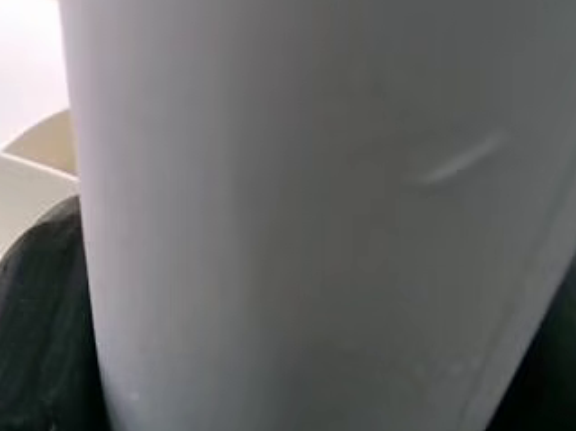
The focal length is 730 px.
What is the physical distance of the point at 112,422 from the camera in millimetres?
64

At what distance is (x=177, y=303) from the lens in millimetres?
55

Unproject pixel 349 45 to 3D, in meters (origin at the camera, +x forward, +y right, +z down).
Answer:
(0.051, 0.004, -0.012)

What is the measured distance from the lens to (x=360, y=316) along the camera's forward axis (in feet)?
0.176

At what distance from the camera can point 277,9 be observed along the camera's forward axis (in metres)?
0.050

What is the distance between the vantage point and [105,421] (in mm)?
65

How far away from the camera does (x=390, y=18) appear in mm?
50

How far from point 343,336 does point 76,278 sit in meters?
0.025

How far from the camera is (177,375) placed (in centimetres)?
5.8

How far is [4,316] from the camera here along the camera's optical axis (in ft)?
0.200

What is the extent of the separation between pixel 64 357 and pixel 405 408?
0.088ft

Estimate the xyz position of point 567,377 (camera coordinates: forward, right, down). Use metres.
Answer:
(0.061, 0.021, 0.012)

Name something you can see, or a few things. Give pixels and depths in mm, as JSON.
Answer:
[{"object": "leg", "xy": [342, 69], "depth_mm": 52}]

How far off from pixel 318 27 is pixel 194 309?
0.022 meters

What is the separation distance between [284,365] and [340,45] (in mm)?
23
